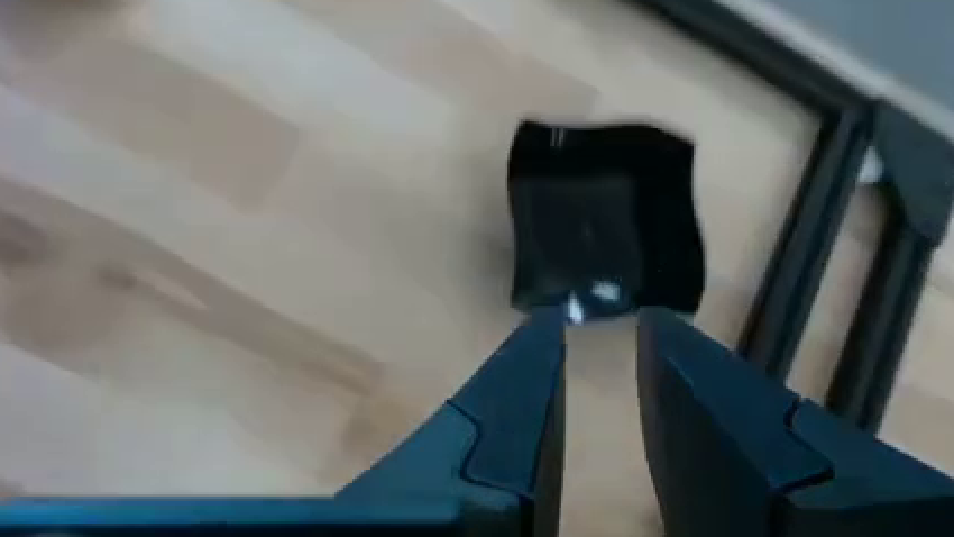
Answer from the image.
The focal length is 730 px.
the mini plate width (real) (millimetres) = 83
